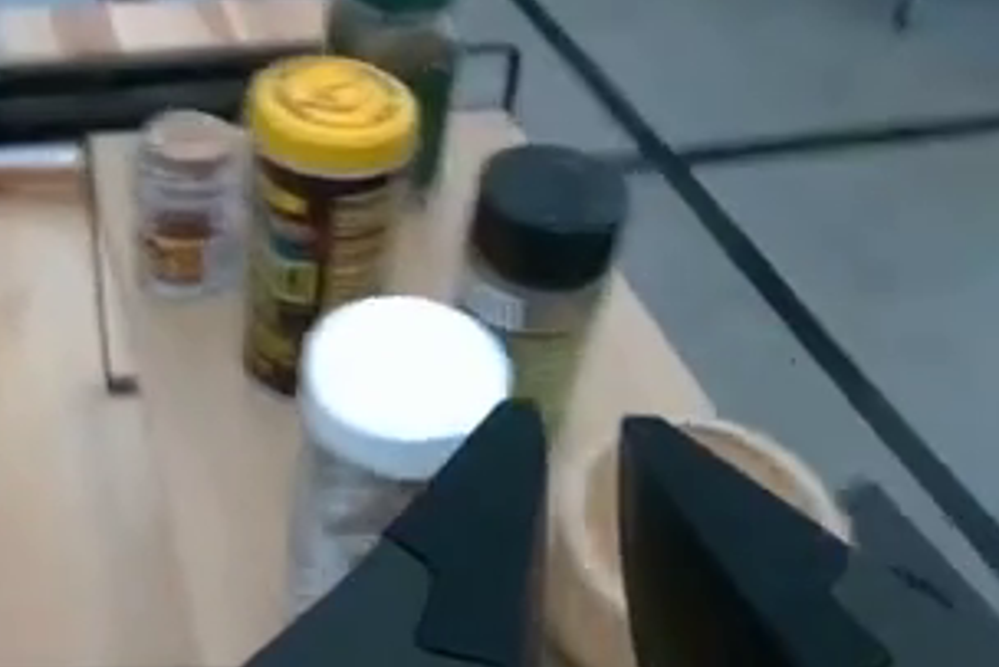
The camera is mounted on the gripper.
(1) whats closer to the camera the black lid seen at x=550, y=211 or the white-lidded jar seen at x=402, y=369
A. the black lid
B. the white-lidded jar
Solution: B
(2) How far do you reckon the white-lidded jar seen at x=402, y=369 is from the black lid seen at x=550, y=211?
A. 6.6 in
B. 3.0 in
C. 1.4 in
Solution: B
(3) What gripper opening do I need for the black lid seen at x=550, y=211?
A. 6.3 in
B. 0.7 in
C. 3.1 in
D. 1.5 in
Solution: D
